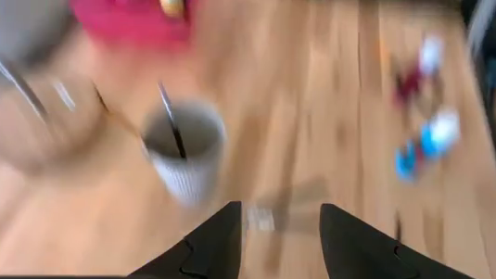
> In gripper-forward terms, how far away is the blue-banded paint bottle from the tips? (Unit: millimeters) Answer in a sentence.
That'd be 271 millimetres.
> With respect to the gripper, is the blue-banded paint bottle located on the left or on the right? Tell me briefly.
Right, no doubt.
